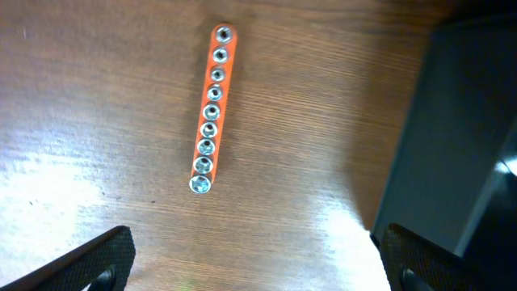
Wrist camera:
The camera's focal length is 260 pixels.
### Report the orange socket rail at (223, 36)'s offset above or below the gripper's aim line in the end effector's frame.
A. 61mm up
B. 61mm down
A. 61mm up

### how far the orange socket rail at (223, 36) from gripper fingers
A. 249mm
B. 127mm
B. 127mm

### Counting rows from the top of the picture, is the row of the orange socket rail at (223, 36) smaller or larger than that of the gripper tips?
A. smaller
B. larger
A. smaller

